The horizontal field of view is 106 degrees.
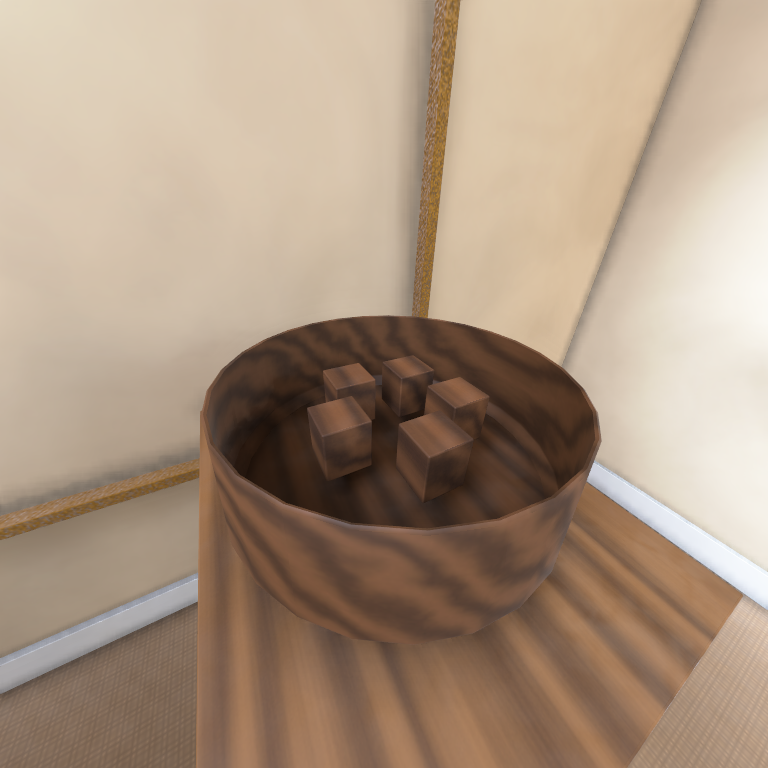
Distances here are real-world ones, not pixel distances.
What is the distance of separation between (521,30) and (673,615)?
0.829 metres

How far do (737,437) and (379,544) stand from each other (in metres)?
1.058

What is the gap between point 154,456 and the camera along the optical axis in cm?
52.0

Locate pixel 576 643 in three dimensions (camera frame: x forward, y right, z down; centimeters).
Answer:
(23.7, 15.8, 21.3)

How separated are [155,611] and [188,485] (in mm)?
368

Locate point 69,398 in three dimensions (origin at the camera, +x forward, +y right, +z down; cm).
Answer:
(42.2, -46.2, 2.1)

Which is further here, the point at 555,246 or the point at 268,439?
the point at 555,246

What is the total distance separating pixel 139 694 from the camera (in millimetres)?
583

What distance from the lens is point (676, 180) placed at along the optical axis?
71.4 centimetres

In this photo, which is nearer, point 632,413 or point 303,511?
point 303,511

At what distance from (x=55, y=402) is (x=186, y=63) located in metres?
0.475

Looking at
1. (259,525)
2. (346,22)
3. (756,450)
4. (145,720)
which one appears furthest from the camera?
(756,450)

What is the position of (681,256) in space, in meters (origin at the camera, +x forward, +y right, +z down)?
(0.736, 0.762, -0.327)

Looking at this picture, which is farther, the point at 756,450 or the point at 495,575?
the point at 756,450

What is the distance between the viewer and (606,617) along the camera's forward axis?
25.2cm

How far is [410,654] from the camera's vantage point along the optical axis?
228mm

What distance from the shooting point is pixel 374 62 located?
1.345 ft

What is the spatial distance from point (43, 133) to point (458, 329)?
525 mm

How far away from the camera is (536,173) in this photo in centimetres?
62.8

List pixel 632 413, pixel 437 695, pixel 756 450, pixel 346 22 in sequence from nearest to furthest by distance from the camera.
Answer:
1. pixel 437 695
2. pixel 346 22
3. pixel 756 450
4. pixel 632 413

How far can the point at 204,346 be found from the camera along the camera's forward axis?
47.5cm

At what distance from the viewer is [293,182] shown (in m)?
0.430

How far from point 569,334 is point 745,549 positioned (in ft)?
2.368
